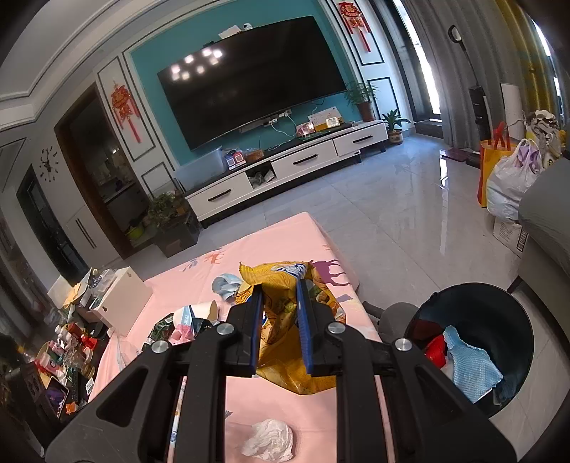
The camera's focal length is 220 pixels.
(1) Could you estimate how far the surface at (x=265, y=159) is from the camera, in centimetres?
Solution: about 188.0 cm
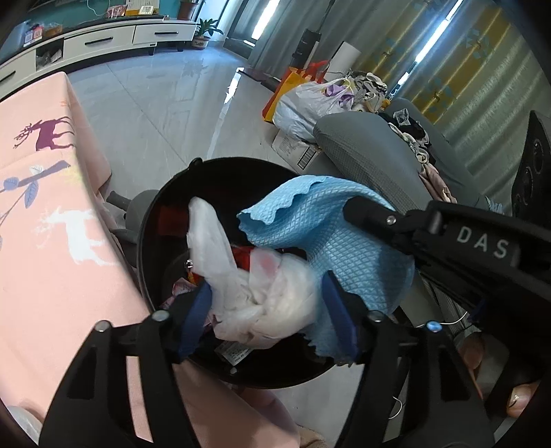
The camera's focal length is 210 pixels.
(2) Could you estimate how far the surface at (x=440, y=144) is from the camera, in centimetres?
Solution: about 86.0 cm
